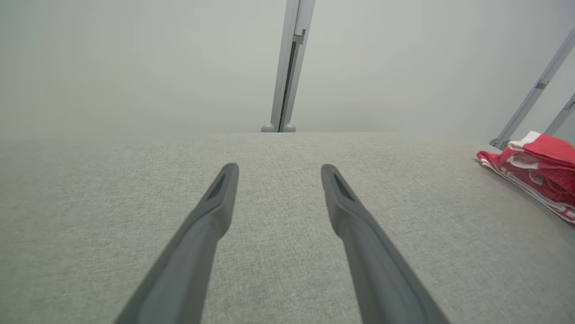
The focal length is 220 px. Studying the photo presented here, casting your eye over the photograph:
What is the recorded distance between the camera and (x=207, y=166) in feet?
0.834

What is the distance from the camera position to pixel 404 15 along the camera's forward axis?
60.0cm

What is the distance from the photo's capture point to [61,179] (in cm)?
20.6

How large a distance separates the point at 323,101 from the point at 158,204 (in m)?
0.574

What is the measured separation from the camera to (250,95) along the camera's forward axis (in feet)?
1.978

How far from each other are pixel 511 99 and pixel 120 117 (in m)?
1.437

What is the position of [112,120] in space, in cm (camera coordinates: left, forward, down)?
(43.8, 53.5, -8.3)

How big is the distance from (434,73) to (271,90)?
560 mm

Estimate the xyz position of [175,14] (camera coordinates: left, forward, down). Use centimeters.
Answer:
(24.0, 45.9, -29.9)

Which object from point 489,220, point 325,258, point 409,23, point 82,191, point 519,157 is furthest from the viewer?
point 409,23

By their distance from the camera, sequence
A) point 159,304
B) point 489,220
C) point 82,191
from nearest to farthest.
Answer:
point 159,304
point 82,191
point 489,220

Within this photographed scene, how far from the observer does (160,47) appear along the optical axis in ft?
1.585

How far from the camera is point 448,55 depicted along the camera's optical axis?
2.322ft

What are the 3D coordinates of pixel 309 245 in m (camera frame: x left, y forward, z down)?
(-0.018, 0.179, 0.075)

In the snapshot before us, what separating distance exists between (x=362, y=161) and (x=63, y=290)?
1.035ft

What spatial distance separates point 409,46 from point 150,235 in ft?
2.565

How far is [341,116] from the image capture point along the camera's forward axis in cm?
72.7

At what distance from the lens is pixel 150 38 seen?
469 millimetres

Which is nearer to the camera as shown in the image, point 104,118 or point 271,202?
point 271,202

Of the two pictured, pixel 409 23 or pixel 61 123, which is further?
pixel 409 23

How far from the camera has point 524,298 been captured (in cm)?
16.6

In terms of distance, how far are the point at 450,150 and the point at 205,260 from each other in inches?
18.71

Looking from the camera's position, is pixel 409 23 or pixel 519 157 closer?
pixel 519 157
